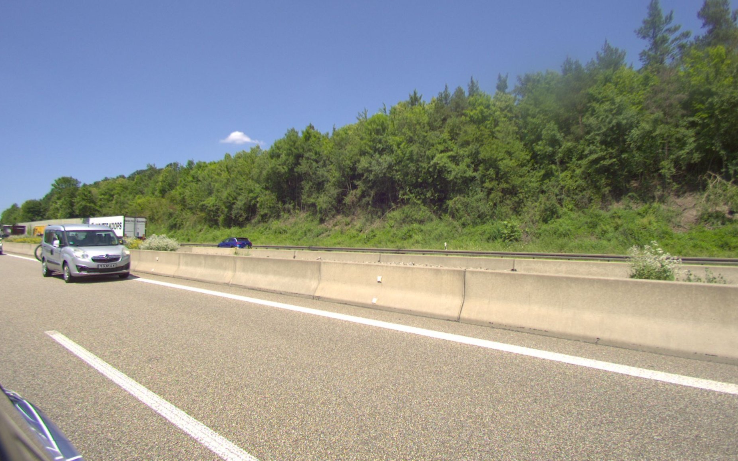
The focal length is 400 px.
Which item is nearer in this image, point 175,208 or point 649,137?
point 649,137

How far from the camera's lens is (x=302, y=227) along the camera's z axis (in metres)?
51.6

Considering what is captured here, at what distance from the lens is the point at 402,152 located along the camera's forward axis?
135 ft

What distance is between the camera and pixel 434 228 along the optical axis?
125ft

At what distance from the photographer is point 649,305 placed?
5.01 m

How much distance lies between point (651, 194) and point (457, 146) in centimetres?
1722

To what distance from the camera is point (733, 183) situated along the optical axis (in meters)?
24.8

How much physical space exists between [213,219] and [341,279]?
65.5 m

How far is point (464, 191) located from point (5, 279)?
3270 cm

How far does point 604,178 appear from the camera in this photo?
3187cm

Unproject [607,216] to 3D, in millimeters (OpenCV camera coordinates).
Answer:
(17642, -998, 30016)

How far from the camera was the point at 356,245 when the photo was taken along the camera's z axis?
133 feet

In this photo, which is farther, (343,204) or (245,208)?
(245,208)

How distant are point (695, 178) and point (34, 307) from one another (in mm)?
38039

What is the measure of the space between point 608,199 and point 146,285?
3275 cm

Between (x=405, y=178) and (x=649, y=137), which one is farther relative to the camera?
(x=405, y=178)

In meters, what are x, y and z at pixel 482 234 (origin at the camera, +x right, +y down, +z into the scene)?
(9.69, 0.28, 34.42)

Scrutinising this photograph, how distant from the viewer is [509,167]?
34686mm

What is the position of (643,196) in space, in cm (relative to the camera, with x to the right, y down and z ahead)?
(2033, -246, 3010)

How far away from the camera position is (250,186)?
59.5 meters

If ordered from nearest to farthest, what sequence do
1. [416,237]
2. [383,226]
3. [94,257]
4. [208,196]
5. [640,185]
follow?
1. [94,257]
2. [640,185]
3. [416,237]
4. [383,226]
5. [208,196]

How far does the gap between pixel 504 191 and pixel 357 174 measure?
1762 centimetres

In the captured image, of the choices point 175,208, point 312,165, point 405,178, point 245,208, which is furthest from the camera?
point 175,208
